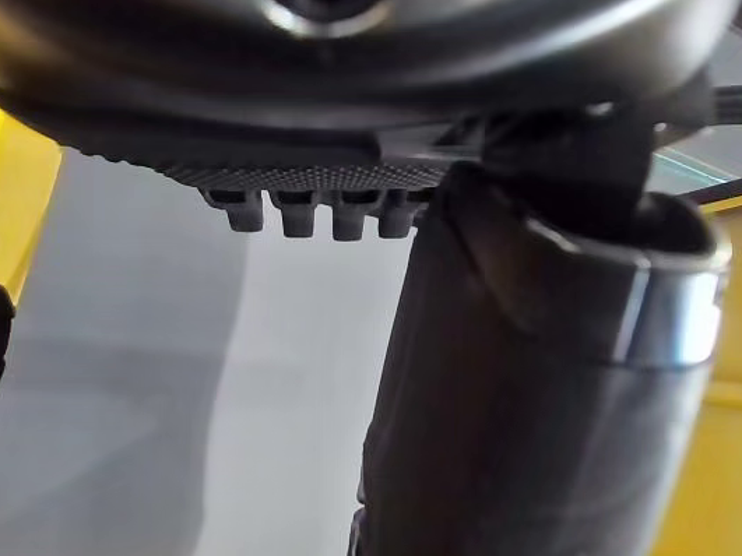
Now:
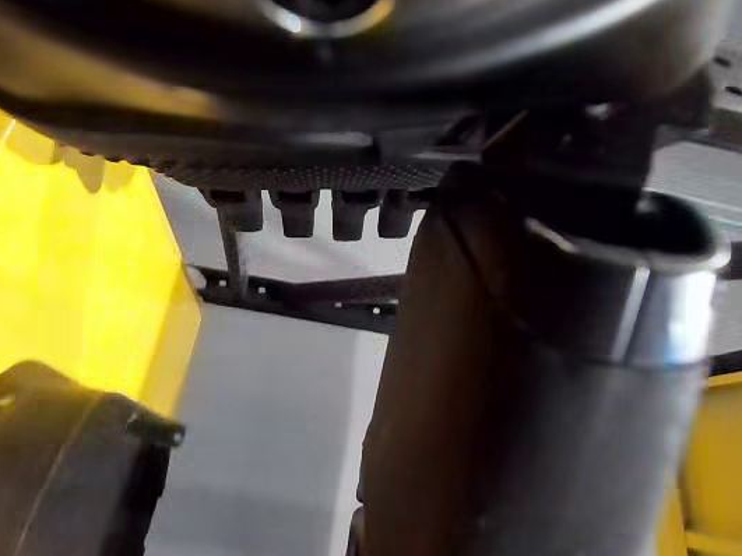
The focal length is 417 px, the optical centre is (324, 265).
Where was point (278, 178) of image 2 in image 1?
on the gripper
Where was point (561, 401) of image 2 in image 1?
on the gripper
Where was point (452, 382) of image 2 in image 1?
on the gripper
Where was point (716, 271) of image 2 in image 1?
on the gripper
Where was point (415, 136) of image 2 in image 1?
on the gripper
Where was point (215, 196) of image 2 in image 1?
on the gripper
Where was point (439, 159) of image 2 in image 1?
on the gripper
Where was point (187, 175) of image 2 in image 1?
on the gripper
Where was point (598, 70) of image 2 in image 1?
on the gripper
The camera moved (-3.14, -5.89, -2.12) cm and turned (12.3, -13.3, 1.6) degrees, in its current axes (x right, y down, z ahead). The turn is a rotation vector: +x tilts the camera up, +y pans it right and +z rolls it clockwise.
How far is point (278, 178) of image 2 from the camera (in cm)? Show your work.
Same point in image 1: it moves with the camera, so can't triangulate
Depth ~ 7.4 cm
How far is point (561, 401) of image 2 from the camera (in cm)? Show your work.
Same point in image 1: it moves with the camera, so can't triangulate
Depth ~ 4.6 cm
